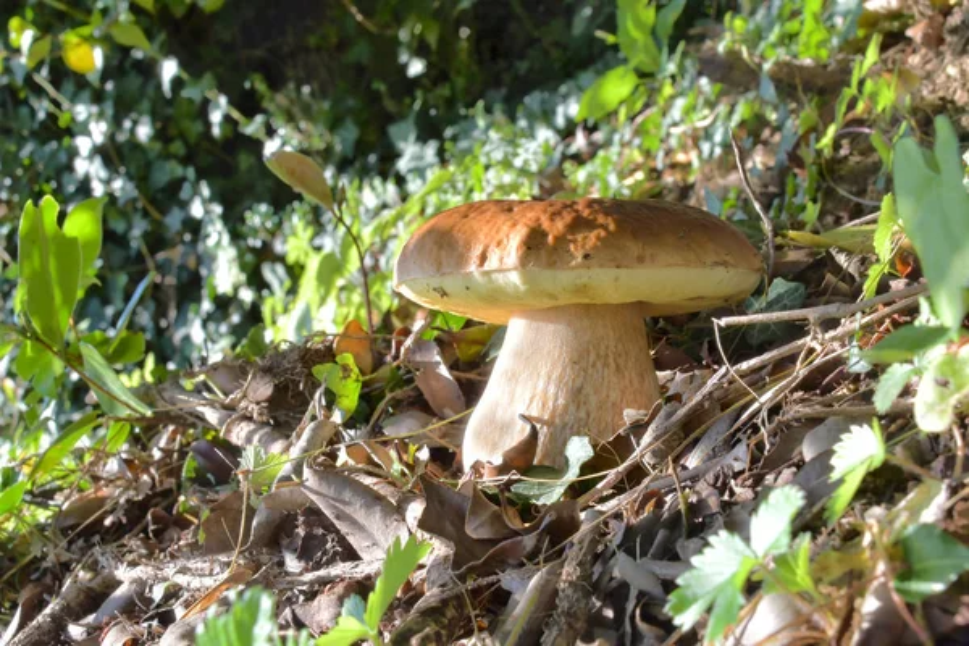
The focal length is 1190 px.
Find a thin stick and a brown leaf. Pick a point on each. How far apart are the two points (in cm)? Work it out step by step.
Thin stick: at (719, 383), depth ≈ 43.9 cm
Brown leaf: at (356, 511), depth ≈ 44.2 cm
Offset in the image plane ≈ 14.2 cm
Depth offset = 44.2 - 43.9 = 0.3 cm
Distance = √(offset in the image plane² + depth offset²) = √(14.2² + 0.3²) = 14.2 cm
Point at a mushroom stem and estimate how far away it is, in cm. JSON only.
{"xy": [562, 381], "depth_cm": 48.8}
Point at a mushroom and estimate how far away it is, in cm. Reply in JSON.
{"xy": [569, 306], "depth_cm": 49.3}
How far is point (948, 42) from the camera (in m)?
0.66
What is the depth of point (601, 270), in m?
0.43
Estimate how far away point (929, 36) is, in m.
0.68
